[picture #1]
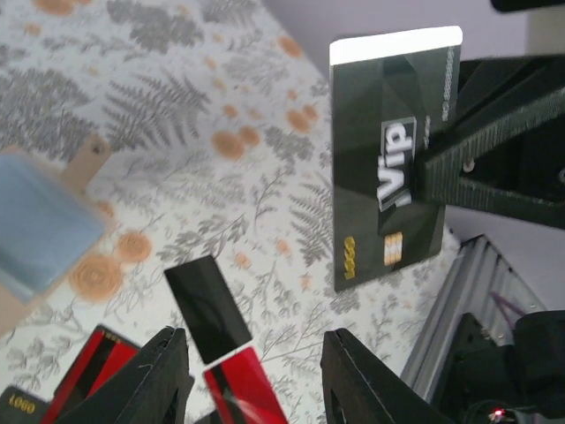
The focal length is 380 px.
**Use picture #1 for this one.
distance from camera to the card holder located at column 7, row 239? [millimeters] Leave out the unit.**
244

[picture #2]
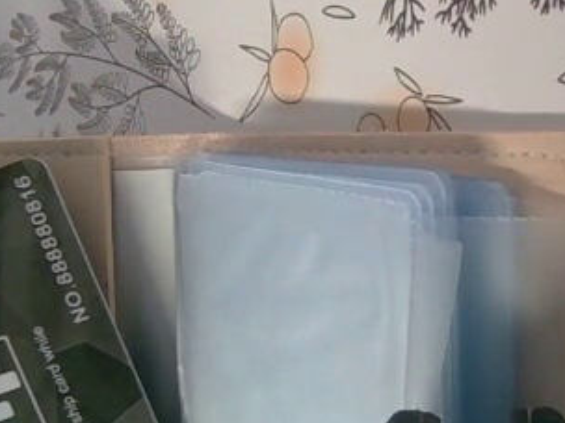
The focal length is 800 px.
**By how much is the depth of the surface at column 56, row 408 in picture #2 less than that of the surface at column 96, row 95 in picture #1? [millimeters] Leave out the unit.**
198

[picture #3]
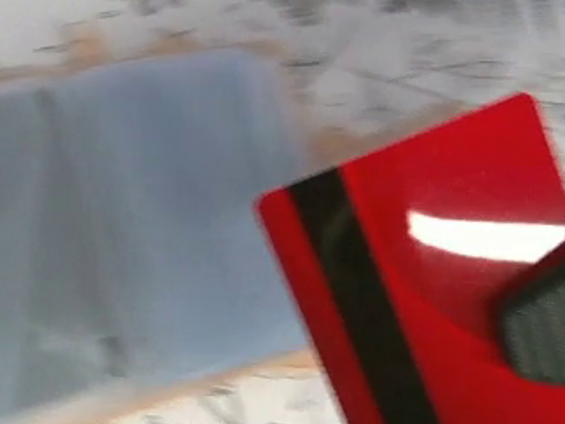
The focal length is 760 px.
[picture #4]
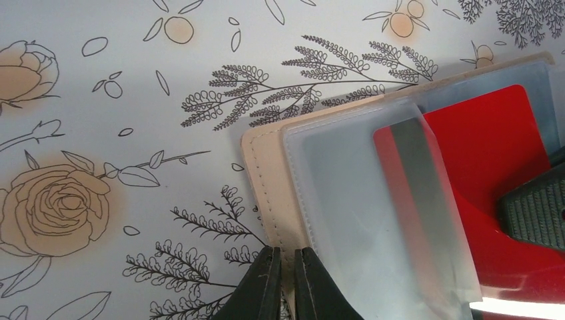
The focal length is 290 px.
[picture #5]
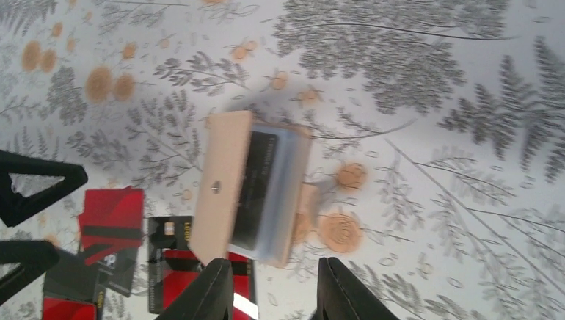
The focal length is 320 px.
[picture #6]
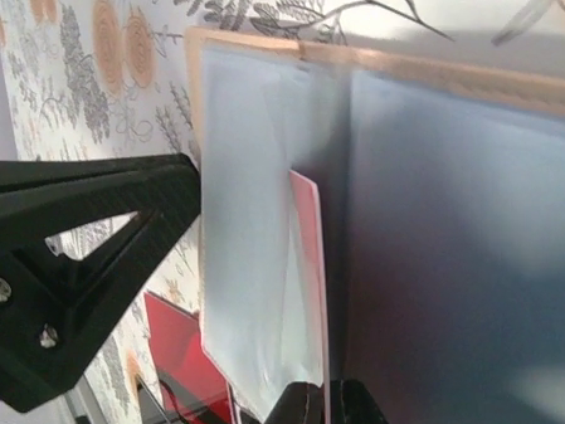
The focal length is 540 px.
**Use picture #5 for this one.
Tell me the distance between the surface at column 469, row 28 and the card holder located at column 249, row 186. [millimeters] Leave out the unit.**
176

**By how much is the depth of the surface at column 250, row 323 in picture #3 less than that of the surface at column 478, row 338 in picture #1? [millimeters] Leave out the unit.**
297

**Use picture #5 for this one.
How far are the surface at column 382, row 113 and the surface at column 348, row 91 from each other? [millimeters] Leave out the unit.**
29

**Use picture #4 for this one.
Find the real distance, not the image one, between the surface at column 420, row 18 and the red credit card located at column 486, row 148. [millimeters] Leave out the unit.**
62

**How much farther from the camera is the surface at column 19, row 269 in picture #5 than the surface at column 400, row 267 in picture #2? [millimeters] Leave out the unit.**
60

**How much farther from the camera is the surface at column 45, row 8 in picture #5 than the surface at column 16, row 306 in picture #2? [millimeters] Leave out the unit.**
230

